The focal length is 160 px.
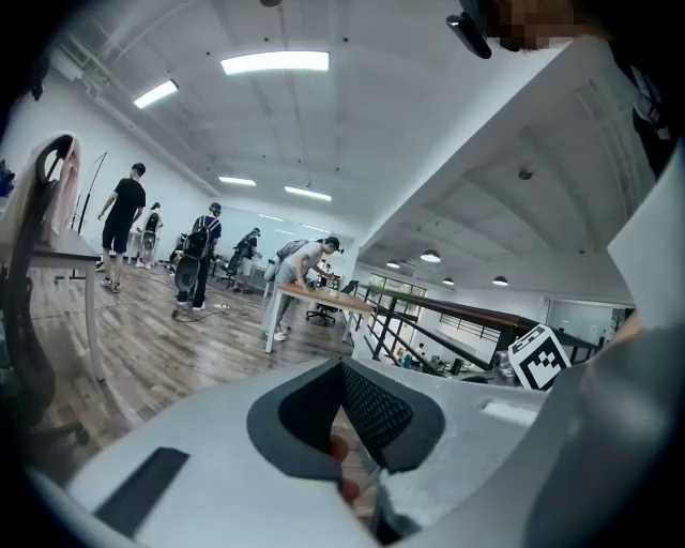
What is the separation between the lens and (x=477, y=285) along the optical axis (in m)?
5.803

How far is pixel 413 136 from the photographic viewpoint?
210.2 centimetres

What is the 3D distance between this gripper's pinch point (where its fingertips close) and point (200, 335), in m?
2.064

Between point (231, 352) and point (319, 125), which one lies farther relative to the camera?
point (319, 125)

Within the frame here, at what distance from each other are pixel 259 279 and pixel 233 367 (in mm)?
4028

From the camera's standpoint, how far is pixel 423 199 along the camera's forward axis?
67.73 inches

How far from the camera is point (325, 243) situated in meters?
2.096

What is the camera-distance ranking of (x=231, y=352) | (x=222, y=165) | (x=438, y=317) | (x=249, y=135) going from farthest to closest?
1. (x=438, y=317)
2. (x=222, y=165)
3. (x=249, y=135)
4. (x=231, y=352)

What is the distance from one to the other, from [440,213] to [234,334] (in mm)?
5299

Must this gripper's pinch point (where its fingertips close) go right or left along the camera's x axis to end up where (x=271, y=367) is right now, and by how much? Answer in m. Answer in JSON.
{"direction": "left", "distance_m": 0.671}

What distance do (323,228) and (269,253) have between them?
190.9cm

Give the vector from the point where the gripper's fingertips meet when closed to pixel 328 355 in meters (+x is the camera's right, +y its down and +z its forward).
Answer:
(-0.178, 0.981, 1.796)

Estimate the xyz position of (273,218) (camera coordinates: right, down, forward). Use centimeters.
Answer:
(-223.3, -181.5, 492.5)

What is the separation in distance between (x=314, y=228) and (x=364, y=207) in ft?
5.930

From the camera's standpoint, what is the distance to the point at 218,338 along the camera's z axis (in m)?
1.463

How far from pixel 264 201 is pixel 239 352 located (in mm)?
5069

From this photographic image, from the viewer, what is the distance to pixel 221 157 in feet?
12.464

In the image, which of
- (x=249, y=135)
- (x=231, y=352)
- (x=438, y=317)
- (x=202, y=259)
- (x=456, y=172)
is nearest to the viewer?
(x=456, y=172)

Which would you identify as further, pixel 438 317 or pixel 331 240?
pixel 438 317

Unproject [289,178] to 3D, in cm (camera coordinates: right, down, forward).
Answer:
(-165.7, -306.3, 458.3)

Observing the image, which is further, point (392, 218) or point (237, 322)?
point (392, 218)

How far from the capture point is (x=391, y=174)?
137.16 inches

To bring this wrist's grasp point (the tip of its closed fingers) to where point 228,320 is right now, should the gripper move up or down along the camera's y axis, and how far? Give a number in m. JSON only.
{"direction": "down", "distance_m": 0.611}

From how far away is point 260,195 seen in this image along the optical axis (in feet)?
16.062

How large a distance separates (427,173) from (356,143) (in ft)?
7.490

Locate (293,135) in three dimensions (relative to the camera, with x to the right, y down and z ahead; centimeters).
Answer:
(-106.6, -310.7, 288.0)

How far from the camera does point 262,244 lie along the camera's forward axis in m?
4.846
